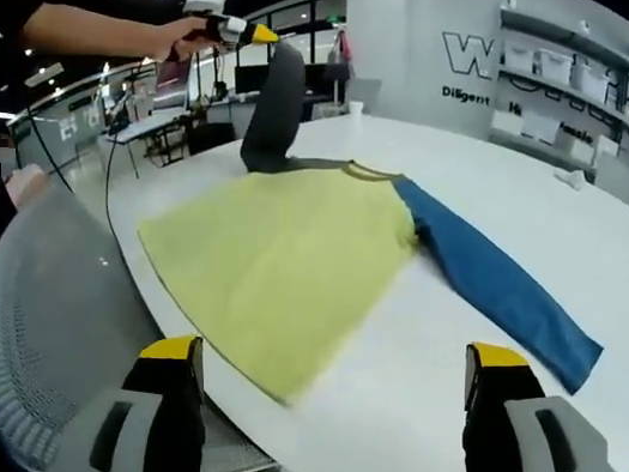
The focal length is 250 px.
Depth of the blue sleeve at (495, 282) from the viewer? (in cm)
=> 23.6 centimetres
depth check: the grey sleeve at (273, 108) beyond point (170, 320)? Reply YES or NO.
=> YES
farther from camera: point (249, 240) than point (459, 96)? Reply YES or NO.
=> NO
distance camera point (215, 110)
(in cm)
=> 250.7 centimetres
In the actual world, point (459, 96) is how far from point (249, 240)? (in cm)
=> 270.4 centimetres
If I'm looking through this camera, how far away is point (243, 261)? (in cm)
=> 29.0 centimetres
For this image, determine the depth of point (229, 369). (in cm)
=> 18.0 centimetres
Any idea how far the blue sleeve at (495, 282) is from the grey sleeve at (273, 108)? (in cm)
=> 42.9 centimetres
